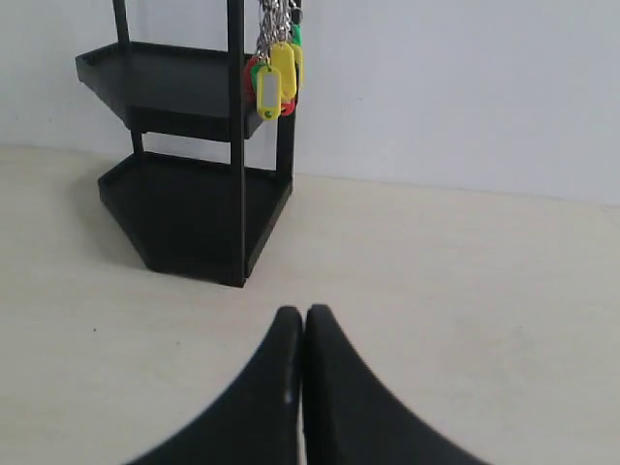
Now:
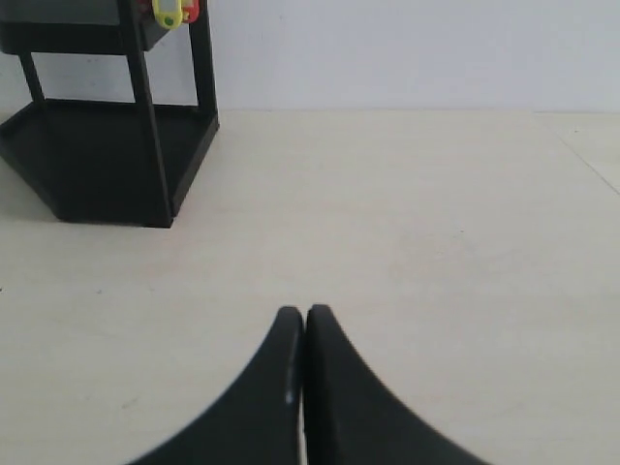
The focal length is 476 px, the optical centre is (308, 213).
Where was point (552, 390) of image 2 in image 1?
out of view
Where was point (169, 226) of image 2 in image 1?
[242, 286]
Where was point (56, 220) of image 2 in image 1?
[145, 268]
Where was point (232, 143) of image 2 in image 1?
[304, 209]
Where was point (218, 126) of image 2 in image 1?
[292, 190]
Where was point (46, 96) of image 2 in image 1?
[145, 149]
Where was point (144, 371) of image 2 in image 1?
hidden
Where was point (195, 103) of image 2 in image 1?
[273, 168]
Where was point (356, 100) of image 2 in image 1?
[424, 177]
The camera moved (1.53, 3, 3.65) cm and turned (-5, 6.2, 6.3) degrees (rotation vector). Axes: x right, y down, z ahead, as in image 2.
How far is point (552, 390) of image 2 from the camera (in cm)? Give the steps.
In image 1: out of view, so can't triangulate
Depth ≈ 30.9 cm
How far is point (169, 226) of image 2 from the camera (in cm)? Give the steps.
In image 1: (242, 286)
Lens distortion: small
Without the rotation = (242, 286) rotated by (5, -6.2, -6.3) degrees = (196, 255)
Parallax in y = 255 - 226 = 29 px
Pixels from centre = 255 - 213 = 42 px
Depth = (focal length · move down - pixels from centre · move ahead) / parallax = (476 · 3 - 42 · 3.65) / 29 = (1428 - 153.3) / 29 = 1274.7 / 29 = 44.0 cm
